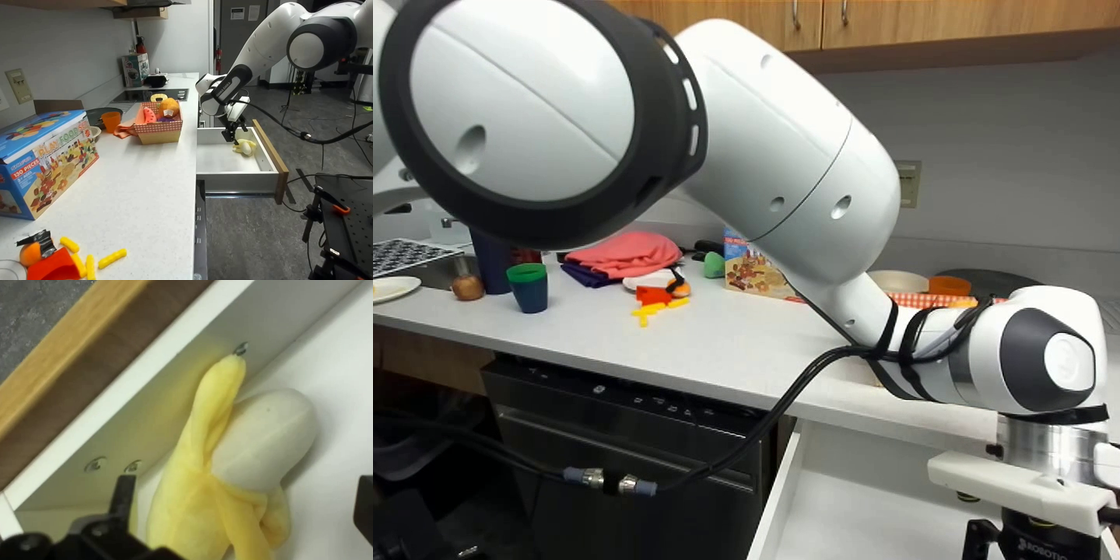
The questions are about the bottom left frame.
1. Out of pixel x=333, y=435 and the pale yellow plush toy at x=192, y=504, which one is the farther away?
pixel x=333, y=435
2. How far off is pixel x=102, y=352 from whoever took this picture in millimeters? Digits only.
162
3. pixel x=343, y=558 or pixel x=270, y=460 nearer to camera
pixel x=270, y=460
